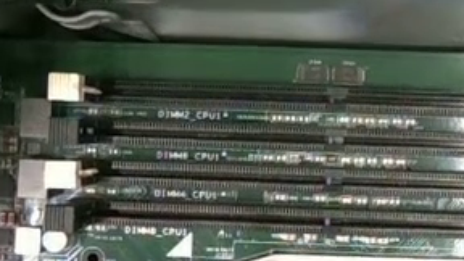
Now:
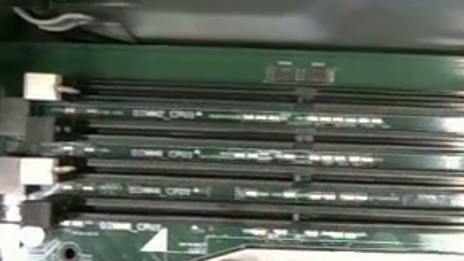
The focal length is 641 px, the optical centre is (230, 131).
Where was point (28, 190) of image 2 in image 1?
[50, 194]
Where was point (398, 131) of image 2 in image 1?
[432, 132]
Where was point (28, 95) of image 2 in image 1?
[51, 96]
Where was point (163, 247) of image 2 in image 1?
[189, 252]
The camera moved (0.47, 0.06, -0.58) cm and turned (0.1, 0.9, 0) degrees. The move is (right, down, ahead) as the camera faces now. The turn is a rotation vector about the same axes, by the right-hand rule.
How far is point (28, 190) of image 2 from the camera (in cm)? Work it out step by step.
Same point in image 1: (50, 194)
Lens distortion: small
With the camera's turn undone = (50, 194) rotated by (-0.1, -0.9, 0) degrees = (39, 195)
Shift in x = 39 − 28 = 11 px
Pixels from centre = 39 − 230 = -191 px
Depth = (focal length × move right − pixels from centre × move ahead) / shift = (641 × 0.47 − (-191) × (-0.58)) / 11 = (301.27 − 110.78) / 11 = 190.49 / 11 = 17.3 cm
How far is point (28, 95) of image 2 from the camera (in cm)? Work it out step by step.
Same point in image 1: (51, 96)
Lens distortion: small
With the camera's turn undone = (51, 96) rotated by (-0.1, -0.9, 0) degrees = (40, 97)
Shift in x = 40 − 28 = 12 px
Pixels from centre = 40 − 230 = -190 px
Depth = (focal length × move right − pixels from centre × move ahead) / shift = (641 × 0.47 − (-190) × (-0.58)) / 12 = (301.27 − 110.2) / 12 = 191.07 / 12 = 15.9 cm
